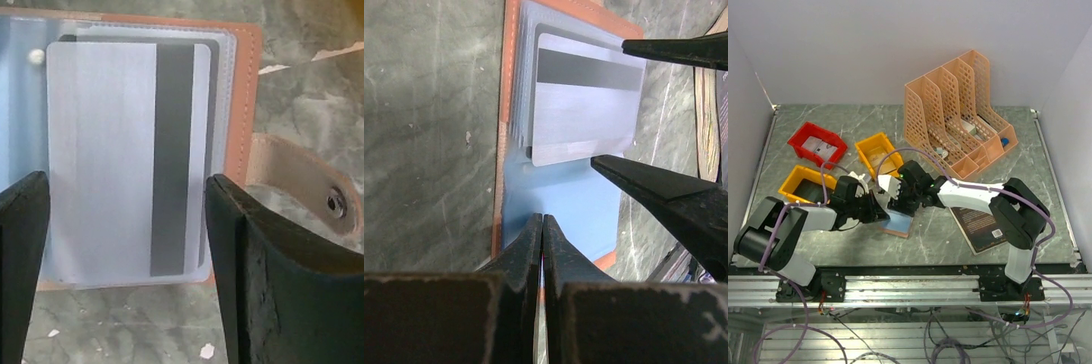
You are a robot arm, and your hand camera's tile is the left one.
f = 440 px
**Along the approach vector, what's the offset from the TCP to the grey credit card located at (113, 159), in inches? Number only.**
0.2

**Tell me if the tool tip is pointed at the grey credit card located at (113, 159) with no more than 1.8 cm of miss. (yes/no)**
Yes

